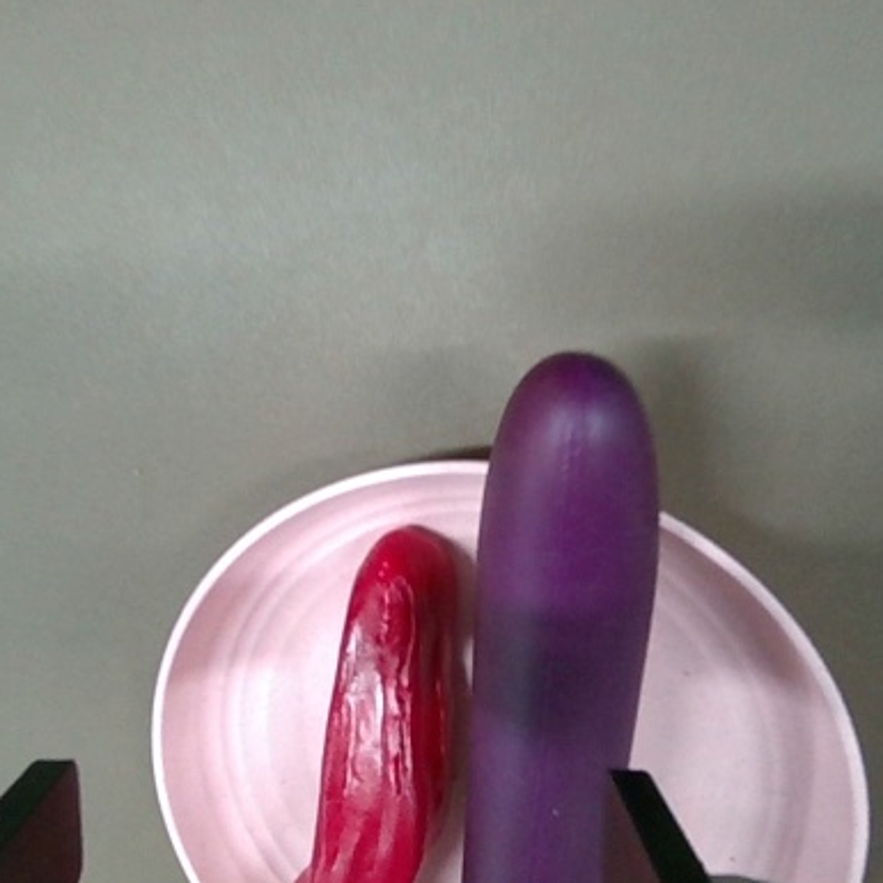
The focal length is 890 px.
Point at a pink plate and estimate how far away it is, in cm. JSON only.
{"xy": [235, 707], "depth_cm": 27.4}
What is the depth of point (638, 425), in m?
0.178
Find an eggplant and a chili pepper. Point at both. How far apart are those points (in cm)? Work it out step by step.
Eggplant: pixel (553, 684), depth: about 19.3 cm
Chili pepper: pixel (381, 753), depth: about 23.7 cm
Gap across the image: about 4.7 cm
Depth gap = 23.7 - 19.3 = 4.4 cm
Distance = sqrt(gap across the image^2 + depth gap^2) = sqrt(4.7^2 + 4.4^2) = 6.4 cm
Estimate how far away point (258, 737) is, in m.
0.278
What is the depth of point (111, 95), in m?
0.249
